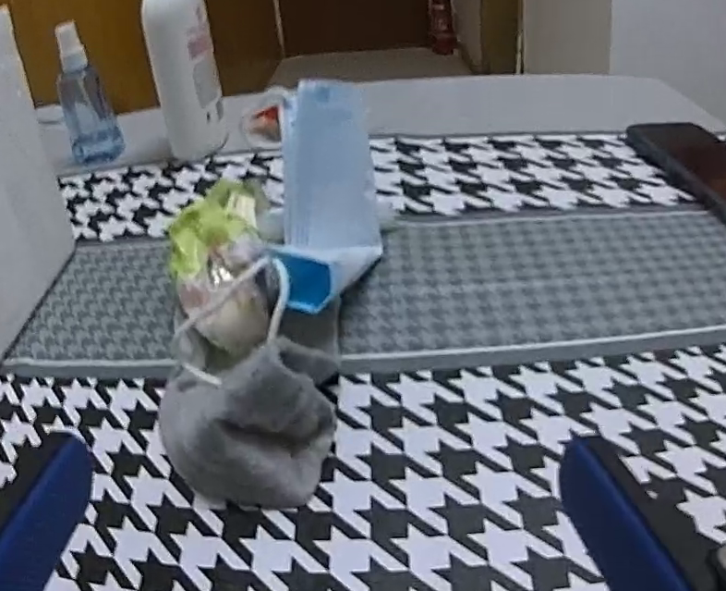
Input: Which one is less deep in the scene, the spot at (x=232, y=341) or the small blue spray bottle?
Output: spot at (x=232, y=341)
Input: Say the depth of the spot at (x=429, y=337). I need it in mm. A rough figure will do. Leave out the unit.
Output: 241
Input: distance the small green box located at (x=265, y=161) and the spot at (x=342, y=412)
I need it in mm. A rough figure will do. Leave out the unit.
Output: small green box not visible
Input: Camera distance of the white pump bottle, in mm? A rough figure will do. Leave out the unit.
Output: 373
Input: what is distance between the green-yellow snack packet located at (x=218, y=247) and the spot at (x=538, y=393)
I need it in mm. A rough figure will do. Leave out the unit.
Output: 142
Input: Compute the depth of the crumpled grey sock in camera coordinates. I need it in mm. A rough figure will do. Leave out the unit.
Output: 169
